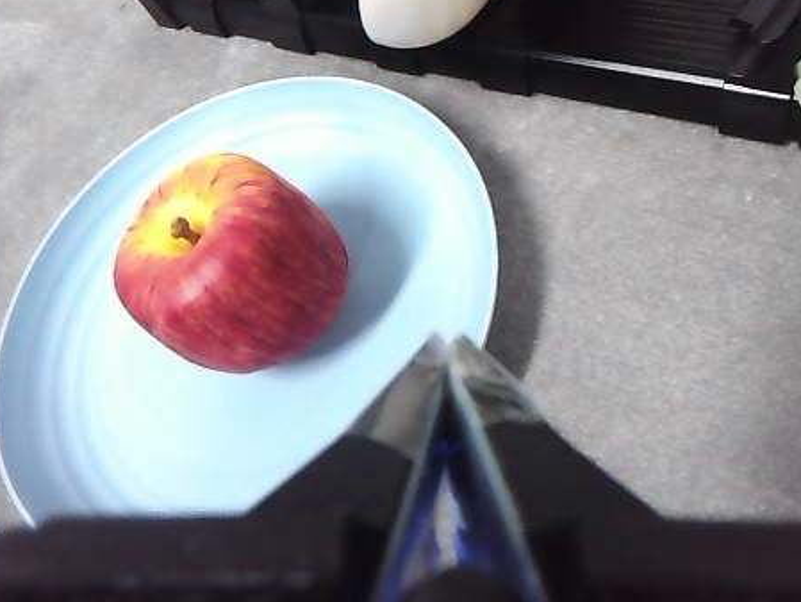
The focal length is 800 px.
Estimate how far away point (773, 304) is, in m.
0.262
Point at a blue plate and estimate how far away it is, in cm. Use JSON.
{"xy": [109, 426], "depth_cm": 30.4}
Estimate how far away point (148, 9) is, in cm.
42.4
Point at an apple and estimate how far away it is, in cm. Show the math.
Location: (229, 270)
Edge pixels: (144, 202), (320, 334)
Apparent size = √((320 − 144)² + (334 − 202)²) = 220 px
Real size ≈ 7.4 cm
Depth = focal length × real size / apparent size = 800 × 7.4 / 220 = 26.9 cm
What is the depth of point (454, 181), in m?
0.305
